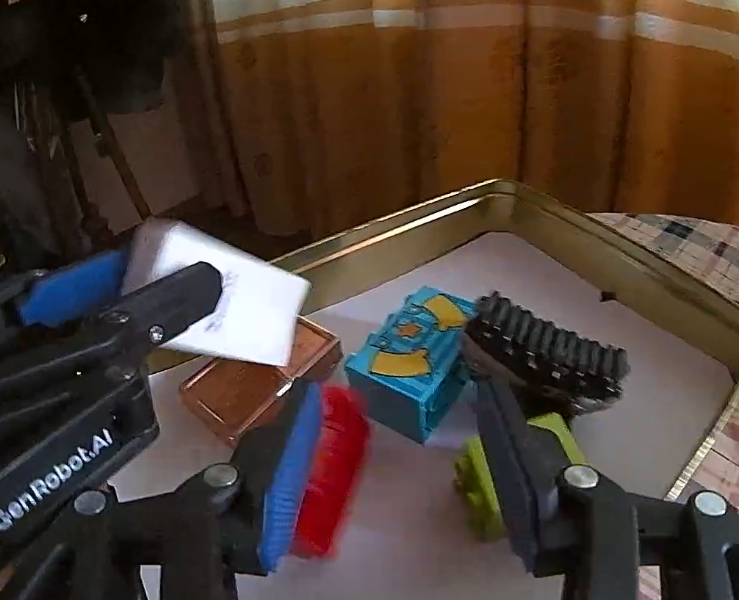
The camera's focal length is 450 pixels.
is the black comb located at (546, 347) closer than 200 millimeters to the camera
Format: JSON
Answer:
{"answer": true}
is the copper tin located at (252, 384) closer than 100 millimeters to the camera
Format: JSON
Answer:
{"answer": false}
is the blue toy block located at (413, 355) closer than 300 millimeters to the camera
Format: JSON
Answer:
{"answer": true}
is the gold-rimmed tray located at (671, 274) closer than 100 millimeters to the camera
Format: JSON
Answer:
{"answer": false}
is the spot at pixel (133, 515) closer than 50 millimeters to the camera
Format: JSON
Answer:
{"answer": false}
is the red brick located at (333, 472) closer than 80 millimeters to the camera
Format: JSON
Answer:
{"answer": false}
